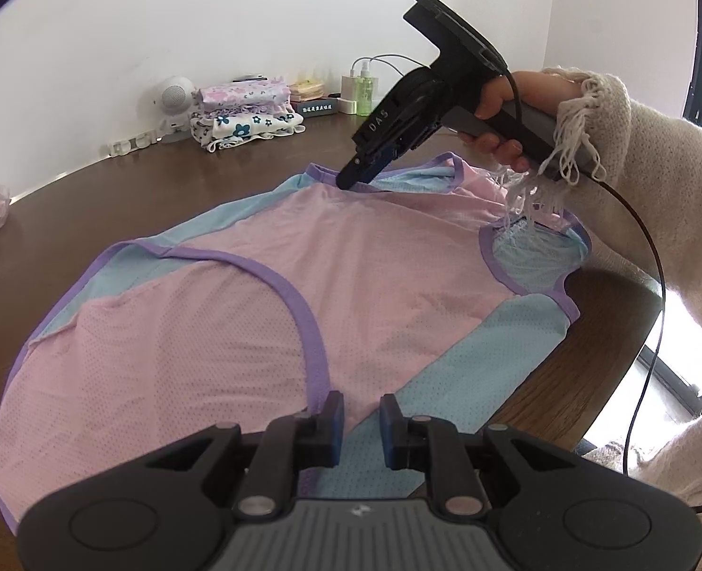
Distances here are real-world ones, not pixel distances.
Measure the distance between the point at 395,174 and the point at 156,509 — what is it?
1.297 ft

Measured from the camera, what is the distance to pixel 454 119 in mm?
244

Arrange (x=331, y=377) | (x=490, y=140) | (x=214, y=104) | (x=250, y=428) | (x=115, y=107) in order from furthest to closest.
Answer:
(x=115, y=107), (x=214, y=104), (x=490, y=140), (x=331, y=377), (x=250, y=428)

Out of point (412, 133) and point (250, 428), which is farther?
point (412, 133)

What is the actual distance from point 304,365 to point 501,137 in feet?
0.714

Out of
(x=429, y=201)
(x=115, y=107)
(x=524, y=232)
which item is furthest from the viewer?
(x=115, y=107)

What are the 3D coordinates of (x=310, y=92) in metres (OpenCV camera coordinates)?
(-0.089, -0.420, 0.677)

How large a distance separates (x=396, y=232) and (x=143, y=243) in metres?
0.219

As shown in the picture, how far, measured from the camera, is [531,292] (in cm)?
24.3

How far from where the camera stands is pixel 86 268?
0.257 metres

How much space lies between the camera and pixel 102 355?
0.178 m

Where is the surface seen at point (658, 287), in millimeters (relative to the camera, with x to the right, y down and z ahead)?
(329, -8, 270)

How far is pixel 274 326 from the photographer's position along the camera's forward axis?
205 millimetres

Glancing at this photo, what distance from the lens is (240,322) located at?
0.207 m

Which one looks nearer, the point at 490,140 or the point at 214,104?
the point at 490,140

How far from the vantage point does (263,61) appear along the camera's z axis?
637 mm

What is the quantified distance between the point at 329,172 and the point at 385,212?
0.089m

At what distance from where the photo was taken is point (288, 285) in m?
0.234

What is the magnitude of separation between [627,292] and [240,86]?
589 millimetres

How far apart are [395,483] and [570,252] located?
28.1 centimetres

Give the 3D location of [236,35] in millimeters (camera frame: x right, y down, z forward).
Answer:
(-239, -526, 570)

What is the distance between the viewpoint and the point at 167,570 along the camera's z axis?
1.35 inches
